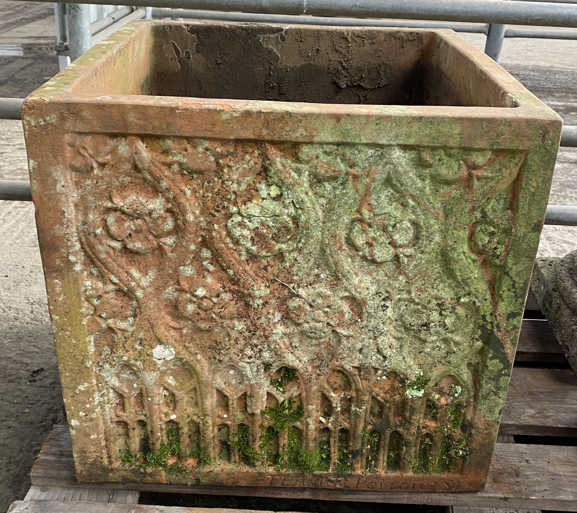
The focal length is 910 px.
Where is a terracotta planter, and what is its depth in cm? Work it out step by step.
Pixel: (289, 251)
Opposite edges: (38, 235), (531, 267)
Apparent size = sqrt((531 - 38)^2 + (267 - 235)^2) = 494 px
Physical size ≈ 46.0 cm
Distance = focal length * physical size / apparent size = 910 * 46.0 / 494 = 84.7 cm
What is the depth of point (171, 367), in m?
0.87
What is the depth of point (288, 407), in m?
0.89
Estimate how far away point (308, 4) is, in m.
0.94
